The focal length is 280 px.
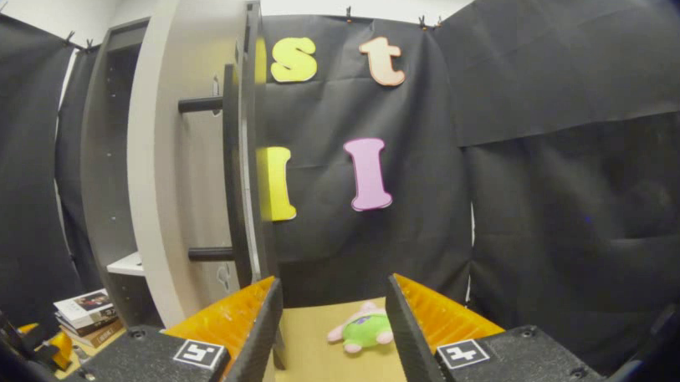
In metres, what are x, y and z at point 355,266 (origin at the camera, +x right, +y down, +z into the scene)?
(0.067, 0.353, 1.070)

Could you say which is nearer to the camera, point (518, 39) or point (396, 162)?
point (518, 39)

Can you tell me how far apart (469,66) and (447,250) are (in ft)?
2.928

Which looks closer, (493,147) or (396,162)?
(493,147)

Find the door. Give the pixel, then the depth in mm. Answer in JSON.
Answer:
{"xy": [171, 145], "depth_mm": 120}

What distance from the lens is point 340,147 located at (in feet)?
3.411

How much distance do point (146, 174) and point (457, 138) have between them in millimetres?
1165

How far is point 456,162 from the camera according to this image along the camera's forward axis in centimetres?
106.5

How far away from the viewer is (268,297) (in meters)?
0.128

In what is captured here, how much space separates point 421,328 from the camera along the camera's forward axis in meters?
0.092

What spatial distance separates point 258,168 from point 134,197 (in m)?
0.414

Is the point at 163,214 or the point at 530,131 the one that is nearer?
the point at 163,214

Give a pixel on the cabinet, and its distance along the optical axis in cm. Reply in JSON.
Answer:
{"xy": [108, 145], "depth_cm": 44.7}

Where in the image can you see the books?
[83,313]

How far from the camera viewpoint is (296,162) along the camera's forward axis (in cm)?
100.9

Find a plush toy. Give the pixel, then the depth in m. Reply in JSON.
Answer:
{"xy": [365, 328], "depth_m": 0.691}

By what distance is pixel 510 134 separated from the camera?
0.801 m

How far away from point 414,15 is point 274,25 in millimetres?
716

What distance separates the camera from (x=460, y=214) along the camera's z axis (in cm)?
108.2

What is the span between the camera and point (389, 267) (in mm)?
1091

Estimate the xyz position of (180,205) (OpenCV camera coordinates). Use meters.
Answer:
(-0.088, 0.010, 0.129)
